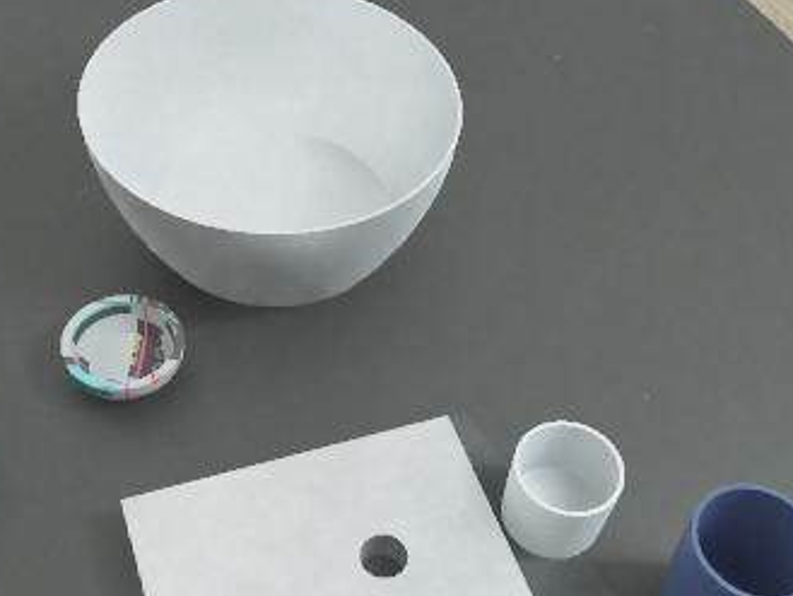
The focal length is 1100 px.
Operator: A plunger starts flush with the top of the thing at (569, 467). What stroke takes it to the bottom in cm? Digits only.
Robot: 3.5
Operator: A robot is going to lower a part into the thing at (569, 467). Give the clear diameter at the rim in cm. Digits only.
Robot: 4.6
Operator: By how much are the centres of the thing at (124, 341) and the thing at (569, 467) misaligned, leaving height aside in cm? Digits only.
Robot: 22.3
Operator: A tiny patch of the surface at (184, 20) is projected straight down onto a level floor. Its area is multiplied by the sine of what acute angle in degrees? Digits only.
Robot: 8
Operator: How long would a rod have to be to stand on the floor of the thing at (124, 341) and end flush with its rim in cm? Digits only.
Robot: 1.7
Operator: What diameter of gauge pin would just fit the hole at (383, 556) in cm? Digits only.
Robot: 2.2
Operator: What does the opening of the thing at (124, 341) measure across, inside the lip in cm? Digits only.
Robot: 5.0
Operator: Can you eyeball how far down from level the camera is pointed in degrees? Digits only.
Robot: 49
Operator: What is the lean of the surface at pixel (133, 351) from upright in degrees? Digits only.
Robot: 90
